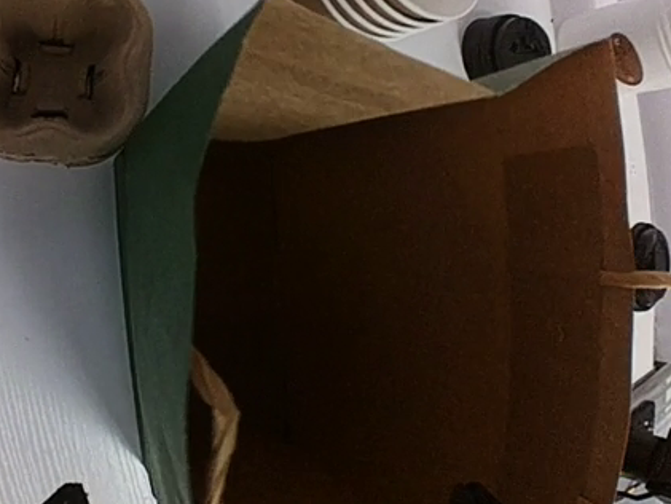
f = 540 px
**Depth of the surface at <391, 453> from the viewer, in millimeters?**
Estimated at 266 millimeters.

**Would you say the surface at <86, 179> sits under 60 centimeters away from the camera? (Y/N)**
Y.

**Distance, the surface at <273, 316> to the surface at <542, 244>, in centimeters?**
It comes to 22.4 centimeters.

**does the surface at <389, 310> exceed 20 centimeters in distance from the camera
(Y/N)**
Y.

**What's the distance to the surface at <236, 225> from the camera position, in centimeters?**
It's about 35.7 centimeters away.

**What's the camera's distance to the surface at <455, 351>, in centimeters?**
Around 22.8 centimeters.

